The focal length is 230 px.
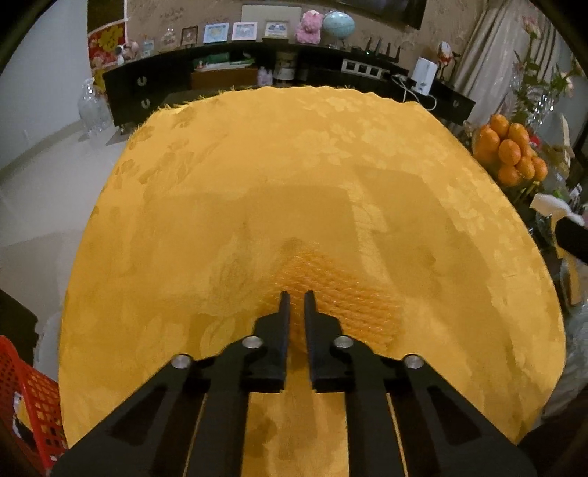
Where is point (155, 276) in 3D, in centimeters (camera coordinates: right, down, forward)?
(-9.8, 2.3, 13.7)

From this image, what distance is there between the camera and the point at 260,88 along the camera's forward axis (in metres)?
0.364

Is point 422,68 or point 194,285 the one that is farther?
point 422,68

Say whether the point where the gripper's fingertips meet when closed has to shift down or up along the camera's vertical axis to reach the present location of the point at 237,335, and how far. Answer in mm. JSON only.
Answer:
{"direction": "down", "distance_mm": 20}

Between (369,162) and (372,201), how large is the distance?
71 mm

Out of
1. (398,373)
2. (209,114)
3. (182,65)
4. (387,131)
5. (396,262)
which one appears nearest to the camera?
(398,373)

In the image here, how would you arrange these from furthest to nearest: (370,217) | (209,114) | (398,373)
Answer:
1. (209,114)
2. (370,217)
3. (398,373)

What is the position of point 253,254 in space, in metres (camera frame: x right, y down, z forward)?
(-0.030, 0.007, 0.158)

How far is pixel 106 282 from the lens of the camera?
126 millimetres

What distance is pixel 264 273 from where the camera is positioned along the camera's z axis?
0.151 meters

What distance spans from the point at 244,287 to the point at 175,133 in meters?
0.239

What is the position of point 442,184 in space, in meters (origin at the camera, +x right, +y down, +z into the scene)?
(0.202, -0.082, 0.256)

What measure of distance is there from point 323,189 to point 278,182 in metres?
0.043

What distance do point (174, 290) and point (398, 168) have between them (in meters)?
0.272

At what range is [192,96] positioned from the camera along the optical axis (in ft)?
1.091

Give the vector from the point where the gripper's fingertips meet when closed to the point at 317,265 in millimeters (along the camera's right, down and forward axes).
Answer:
(15, -21, 15)

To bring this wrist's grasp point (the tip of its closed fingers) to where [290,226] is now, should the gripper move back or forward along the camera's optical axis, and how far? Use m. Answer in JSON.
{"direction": "forward", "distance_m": 0.047}

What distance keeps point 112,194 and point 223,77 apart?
1.128m

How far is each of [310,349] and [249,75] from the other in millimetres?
1299

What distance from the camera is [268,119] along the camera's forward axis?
0.284m

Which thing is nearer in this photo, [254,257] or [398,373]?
[398,373]

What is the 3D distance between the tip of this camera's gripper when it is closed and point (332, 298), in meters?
0.023

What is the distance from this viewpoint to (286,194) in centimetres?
19.8

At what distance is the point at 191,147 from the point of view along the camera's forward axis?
8.96 inches

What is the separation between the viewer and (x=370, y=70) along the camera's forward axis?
3.002 feet

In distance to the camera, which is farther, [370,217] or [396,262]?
[370,217]

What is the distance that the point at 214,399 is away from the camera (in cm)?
5.1
